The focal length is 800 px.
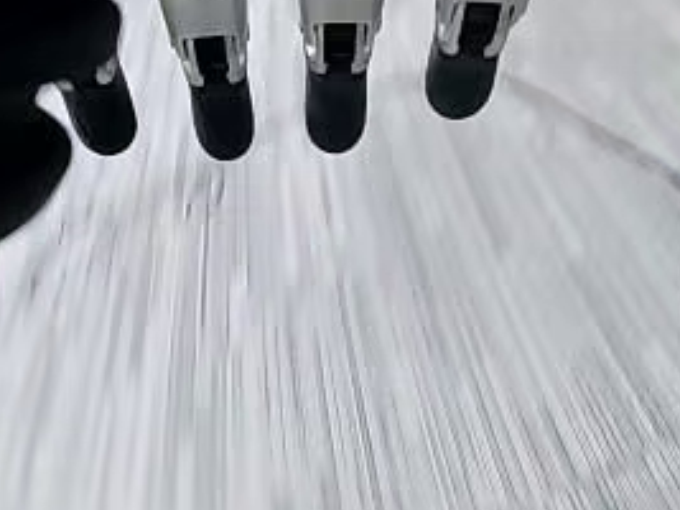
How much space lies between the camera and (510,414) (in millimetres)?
606

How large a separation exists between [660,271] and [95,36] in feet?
2.068

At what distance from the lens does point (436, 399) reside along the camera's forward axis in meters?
0.632

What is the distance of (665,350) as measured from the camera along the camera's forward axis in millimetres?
595

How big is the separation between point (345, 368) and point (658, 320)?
24.1 cm

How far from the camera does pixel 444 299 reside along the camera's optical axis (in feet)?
2.242

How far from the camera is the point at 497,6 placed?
15.7cm

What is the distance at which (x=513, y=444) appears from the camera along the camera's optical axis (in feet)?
1.940

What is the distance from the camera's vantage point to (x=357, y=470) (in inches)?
24.29

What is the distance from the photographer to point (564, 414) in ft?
1.947

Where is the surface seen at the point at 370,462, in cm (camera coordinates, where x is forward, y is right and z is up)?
(61.7, 2.2, -15.8)

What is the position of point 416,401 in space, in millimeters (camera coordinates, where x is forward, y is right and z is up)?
(637, 59, -114)

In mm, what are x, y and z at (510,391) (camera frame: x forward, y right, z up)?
(615, 126, -102)

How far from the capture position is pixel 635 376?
592mm
